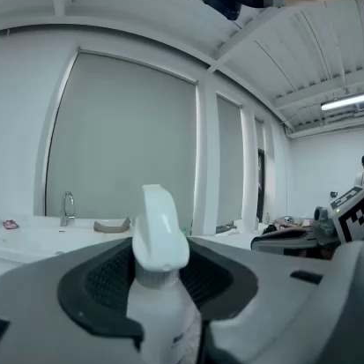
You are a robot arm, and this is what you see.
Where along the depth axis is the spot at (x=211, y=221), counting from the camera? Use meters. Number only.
1.54
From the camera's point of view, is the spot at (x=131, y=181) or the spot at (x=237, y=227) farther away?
spot at (x=237, y=227)
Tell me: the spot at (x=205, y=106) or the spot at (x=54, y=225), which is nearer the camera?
spot at (x=54, y=225)
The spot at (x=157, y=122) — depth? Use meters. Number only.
1.33
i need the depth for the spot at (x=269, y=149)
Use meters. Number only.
2.49
